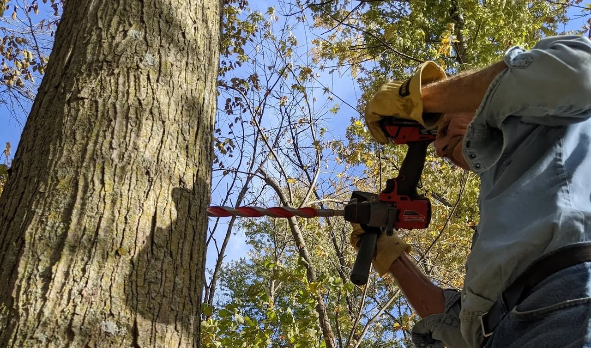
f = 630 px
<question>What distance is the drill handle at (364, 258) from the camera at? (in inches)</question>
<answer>45.3</answer>
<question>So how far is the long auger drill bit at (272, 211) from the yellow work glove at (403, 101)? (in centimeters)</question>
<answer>29.3</answer>
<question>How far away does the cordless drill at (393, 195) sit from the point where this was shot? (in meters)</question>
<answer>1.198</answer>
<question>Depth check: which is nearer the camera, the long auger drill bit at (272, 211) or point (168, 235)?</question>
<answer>point (168, 235)</answer>
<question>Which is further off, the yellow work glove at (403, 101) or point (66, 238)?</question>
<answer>yellow work glove at (403, 101)</answer>
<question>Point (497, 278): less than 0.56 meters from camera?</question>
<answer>no</answer>
